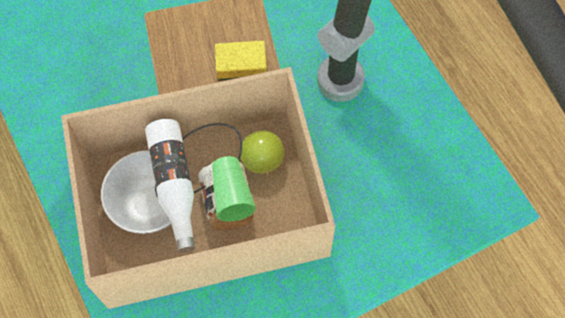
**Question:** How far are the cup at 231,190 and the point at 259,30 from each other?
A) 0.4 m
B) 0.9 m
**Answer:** A

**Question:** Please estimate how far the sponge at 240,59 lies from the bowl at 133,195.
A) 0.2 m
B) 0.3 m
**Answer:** B

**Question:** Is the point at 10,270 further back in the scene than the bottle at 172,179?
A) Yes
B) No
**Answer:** A

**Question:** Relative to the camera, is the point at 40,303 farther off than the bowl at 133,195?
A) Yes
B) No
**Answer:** A

